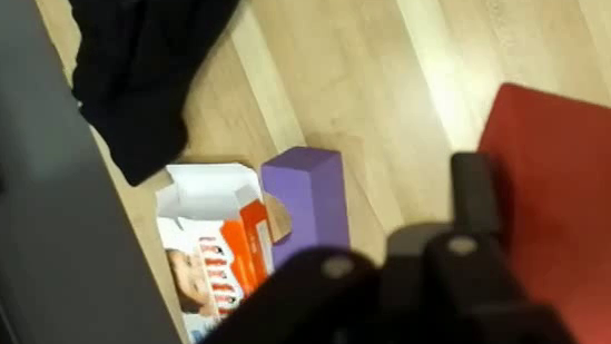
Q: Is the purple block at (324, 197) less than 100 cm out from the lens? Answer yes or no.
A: Yes
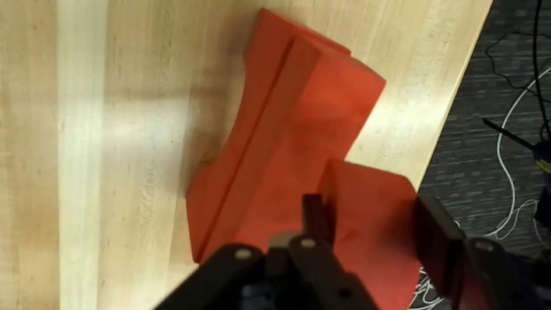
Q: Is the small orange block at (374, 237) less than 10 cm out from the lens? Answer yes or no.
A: No
